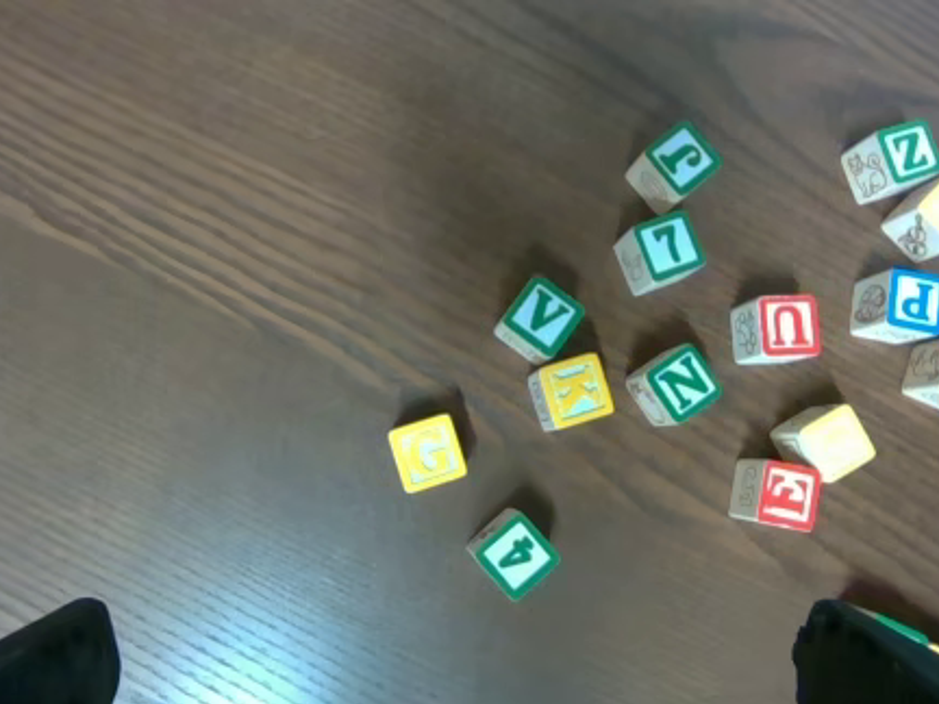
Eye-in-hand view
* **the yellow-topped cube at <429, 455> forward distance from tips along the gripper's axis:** 21.0 cm
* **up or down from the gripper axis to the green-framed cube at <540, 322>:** down
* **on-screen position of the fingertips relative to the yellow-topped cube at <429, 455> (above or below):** below
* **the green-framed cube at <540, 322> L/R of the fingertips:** right
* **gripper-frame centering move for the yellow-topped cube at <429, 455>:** 0.9 cm left, 9.7 cm down
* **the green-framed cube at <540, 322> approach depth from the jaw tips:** 24.5 cm
